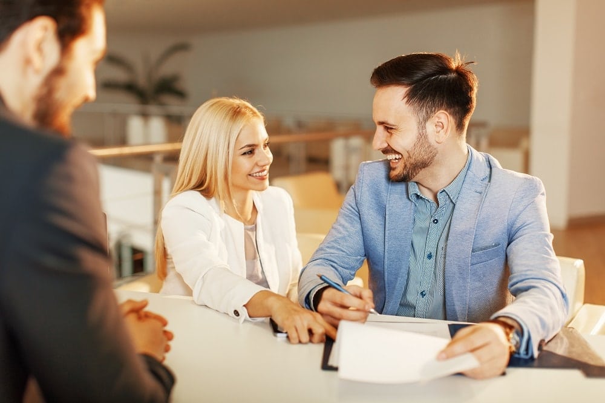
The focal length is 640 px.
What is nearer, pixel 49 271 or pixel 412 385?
pixel 49 271

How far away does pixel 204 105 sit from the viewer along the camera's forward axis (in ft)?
7.00

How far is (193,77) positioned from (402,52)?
6.72 m

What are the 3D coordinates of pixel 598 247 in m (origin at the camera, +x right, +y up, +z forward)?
(2.60, -0.40, 5.61)

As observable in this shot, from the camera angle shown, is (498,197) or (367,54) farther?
(367,54)

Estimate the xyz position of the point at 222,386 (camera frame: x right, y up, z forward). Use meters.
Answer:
(-0.14, -0.33, 1.15)

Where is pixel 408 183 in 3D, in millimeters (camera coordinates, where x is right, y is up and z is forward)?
(316, 55, 1906)

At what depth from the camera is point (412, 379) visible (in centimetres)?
107

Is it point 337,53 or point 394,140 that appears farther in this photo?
point 337,53

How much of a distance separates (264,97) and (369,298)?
13.4m

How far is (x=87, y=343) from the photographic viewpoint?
0.73 meters

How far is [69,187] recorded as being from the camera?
674mm

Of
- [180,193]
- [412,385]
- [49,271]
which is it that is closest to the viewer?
[49,271]

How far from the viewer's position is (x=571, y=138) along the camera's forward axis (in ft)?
21.2

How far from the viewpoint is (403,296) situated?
1856mm

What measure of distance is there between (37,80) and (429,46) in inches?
419

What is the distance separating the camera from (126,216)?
907cm

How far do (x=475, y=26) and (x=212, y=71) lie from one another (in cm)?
760

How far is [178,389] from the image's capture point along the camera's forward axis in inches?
45.2

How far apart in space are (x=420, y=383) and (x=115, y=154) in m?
2.59

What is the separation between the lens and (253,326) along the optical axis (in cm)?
147

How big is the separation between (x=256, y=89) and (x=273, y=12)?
3.72m

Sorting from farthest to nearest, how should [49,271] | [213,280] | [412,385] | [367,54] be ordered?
[367,54] > [213,280] > [412,385] > [49,271]
